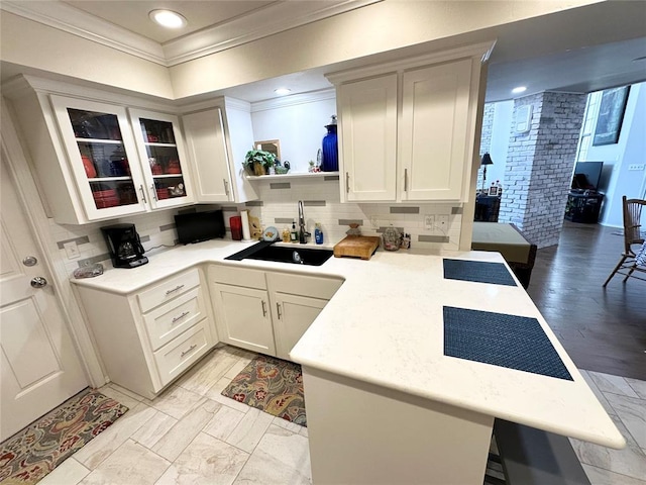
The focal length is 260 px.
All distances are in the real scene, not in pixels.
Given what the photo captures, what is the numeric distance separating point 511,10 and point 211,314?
2742mm

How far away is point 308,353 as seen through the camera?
3.34ft

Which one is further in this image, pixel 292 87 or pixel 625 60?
pixel 625 60

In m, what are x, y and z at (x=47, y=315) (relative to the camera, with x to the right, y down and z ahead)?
(-1.95, 0.52, 1.86)

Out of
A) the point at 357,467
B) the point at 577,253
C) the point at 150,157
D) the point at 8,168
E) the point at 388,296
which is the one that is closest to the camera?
the point at 357,467

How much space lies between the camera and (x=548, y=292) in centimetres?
321

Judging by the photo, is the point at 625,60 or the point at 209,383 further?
the point at 625,60

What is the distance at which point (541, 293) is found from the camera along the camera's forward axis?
3205mm

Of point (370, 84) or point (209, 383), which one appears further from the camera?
point (209, 383)

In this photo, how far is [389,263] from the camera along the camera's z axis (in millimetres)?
1845

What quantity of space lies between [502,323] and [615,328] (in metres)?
2.49

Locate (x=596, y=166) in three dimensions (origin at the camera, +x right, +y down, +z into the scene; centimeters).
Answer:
(663, -185, 639)

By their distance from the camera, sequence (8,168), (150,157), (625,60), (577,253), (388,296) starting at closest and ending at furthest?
(388,296)
(8,168)
(150,157)
(625,60)
(577,253)

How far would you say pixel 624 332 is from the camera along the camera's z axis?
245 centimetres

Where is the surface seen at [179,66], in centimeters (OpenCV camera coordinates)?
(-110, -135, 201)

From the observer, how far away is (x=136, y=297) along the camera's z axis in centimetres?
173

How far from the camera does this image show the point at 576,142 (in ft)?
14.4

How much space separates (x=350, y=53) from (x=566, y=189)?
5125mm

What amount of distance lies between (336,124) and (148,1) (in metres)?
1.25

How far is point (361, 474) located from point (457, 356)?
0.66 meters

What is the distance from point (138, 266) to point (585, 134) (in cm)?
1026

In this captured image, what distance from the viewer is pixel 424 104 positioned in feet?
5.15

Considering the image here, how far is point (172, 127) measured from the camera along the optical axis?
2.30 m
